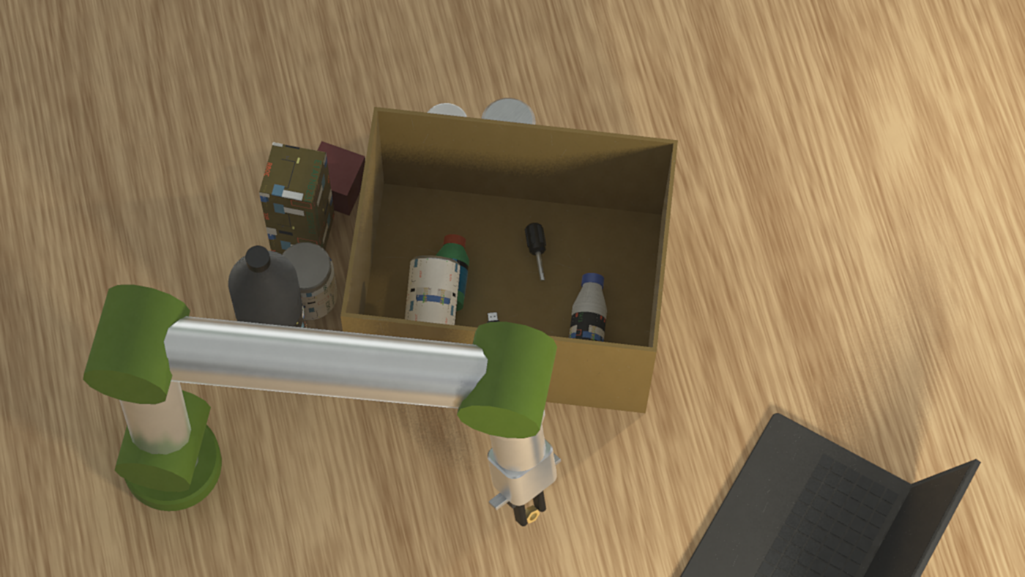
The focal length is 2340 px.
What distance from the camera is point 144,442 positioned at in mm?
2911

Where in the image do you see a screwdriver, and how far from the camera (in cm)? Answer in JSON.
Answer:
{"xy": [536, 244], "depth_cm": 320.2}

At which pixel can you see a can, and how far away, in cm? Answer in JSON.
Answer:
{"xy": [433, 289], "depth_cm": 308.1}

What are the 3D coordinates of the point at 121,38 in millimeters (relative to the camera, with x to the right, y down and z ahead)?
(-561, -358, 3354)

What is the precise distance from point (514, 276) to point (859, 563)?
0.608 meters

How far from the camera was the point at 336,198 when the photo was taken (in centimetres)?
321.0

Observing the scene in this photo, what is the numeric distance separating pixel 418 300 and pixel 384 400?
362 millimetres

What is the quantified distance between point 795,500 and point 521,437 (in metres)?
0.476

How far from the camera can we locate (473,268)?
3.213 meters

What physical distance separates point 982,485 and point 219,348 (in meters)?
1.063

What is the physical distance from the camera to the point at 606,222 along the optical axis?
3.243m

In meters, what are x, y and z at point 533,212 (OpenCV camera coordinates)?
(0.029, -0.105, 3.248)

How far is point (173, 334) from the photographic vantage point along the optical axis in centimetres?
267.7

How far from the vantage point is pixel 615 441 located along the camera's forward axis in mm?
3118

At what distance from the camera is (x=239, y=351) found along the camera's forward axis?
2685 millimetres

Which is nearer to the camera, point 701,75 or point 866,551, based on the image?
point 866,551

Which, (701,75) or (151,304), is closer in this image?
(151,304)

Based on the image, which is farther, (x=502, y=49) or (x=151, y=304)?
(x=502, y=49)

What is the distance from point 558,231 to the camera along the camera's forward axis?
3237mm
